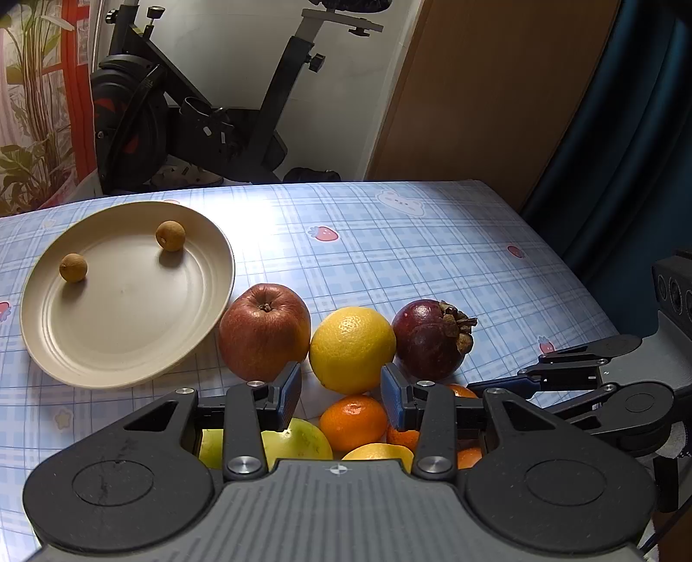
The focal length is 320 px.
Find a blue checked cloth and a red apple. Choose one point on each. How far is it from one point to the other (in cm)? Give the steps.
Blue checked cloth: at (383, 247), depth ≈ 34.0 cm
Red apple: at (265, 327), depth ≈ 17.9 cm
Difference across the image ≈ 11.1 cm
Depth difference = 34.0 - 17.9 = 16.1 cm
Straight-line distance = sqrt(difference across the image^2 + depth difference^2) = sqrt(11.1^2 + 16.1^2) = 19.6 cm
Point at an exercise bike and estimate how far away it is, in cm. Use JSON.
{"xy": [238, 145], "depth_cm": 85.8}
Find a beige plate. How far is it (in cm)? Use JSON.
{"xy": [145, 305], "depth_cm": 22.4}
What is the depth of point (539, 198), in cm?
52.7
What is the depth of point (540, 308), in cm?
33.6
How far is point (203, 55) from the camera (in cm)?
86.7
